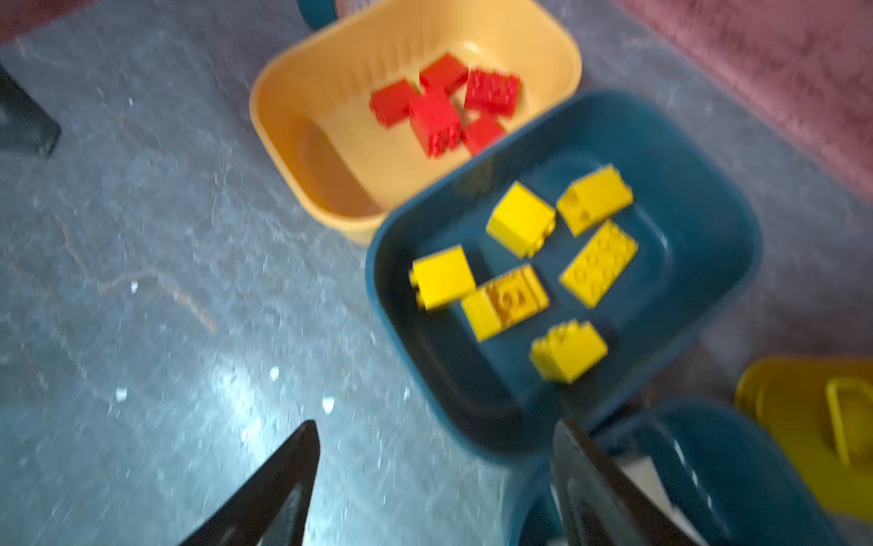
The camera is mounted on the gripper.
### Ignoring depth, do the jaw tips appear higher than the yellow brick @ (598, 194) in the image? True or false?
False.

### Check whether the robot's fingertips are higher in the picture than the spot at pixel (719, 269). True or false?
False.

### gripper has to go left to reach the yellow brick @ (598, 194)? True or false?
False.

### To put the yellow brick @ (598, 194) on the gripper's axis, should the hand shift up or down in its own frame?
Up.

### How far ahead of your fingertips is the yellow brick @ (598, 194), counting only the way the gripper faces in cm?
~17.6cm.

